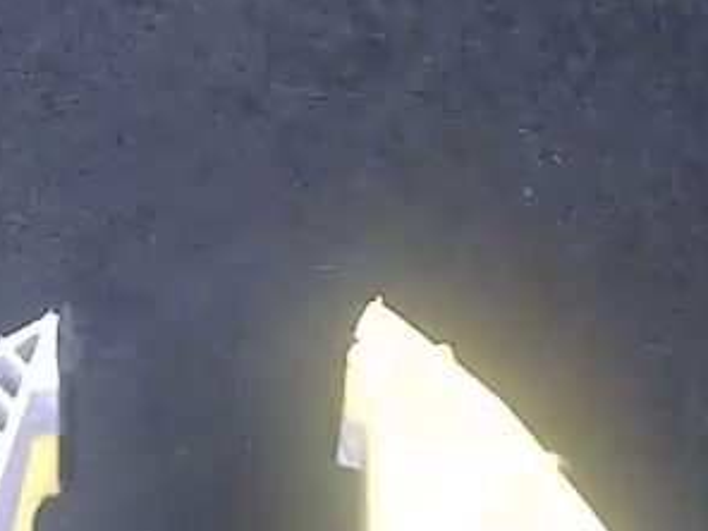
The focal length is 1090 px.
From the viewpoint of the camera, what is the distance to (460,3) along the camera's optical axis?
0.20m

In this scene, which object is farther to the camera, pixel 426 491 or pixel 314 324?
pixel 314 324

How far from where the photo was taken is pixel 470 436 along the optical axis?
115 mm

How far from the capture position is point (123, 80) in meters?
0.18

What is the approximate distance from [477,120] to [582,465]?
0.06m

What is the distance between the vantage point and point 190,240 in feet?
0.59

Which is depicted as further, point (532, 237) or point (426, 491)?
point (532, 237)

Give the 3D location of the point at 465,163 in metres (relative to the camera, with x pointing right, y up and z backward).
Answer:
(0.019, 0.018, -0.197)

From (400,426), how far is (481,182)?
0.293 feet

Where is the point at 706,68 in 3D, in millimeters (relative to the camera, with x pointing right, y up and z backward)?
(65, 37, -214)

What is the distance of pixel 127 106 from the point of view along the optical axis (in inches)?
7.00

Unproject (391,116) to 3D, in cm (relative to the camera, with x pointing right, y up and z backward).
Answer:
(0.7, 2.6, -19.3)

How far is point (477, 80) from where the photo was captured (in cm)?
19.9

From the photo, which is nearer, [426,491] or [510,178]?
[426,491]

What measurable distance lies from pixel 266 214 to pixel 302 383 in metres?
0.03

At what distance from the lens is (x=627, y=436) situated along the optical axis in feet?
0.67

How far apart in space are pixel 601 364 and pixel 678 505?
28mm

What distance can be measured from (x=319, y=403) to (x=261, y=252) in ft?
0.09

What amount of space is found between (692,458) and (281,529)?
7.6cm

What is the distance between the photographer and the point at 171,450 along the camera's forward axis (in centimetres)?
17.8

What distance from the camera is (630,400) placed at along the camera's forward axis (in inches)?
8.07
